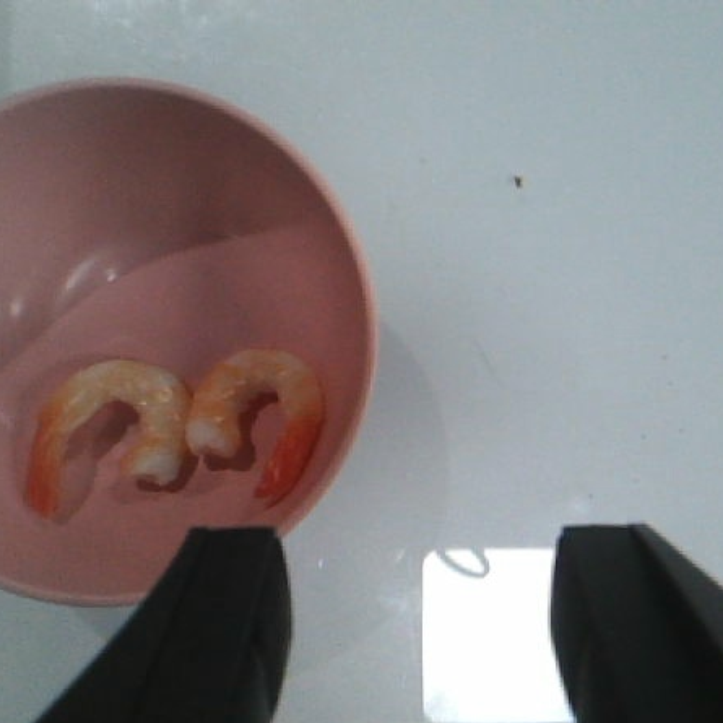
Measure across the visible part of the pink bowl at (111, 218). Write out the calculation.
Real span: about 13.5 cm
Opposite edges: (130, 80), (130, 601)
Apparent span = 601 - 80 = 521 px
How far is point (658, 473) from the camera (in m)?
0.273
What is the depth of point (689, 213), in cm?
28.5
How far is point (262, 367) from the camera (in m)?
0.251
